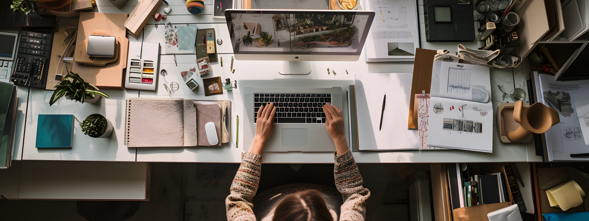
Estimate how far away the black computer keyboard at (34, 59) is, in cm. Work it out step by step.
Opposite edges: (35, 32), (27, 86)
Physical span ≈ 22.1 cm
Span in pixels = √((35 − 27)² + (86 − 32)²) = 55 px
Focal length ≈ 290 px
Distance = focal length × physical span ÷ span in pixels = 290 × 22.1 ÷ 55 = 116.5 cm
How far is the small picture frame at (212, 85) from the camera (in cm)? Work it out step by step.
Opposite edges: (203, 87), (221, 85)
Physical span ≈ 7.5 cm
Span in pixels = √((221 − 203)² + (87 − 85)²) = 18 px
Distance = focal length × physical span ÷ span in pixels = 290 × 7.5 ÷ 18 = 120.8 cm
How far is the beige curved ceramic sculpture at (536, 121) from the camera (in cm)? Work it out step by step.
Opposite edges: (512, 117), (559, 117)
Physical span ≈ 16.6 cm
Span in pixels = 559 − 512 = 47 px
Distance = focal length × physical span ÷ span in pixels = 290 × 16.6 ÷ 47 = 102.4 cm
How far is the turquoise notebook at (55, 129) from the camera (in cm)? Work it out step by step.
Opposite edges: (36, 131), (73, 131)
Physical span ≈ 14.2 cm
Span in pixels = 73 − 36 = 37 px
Distance = focal length × physical span ÷ span in pixels = 290 × 14.2 ÷ 37 = 111.3 cm
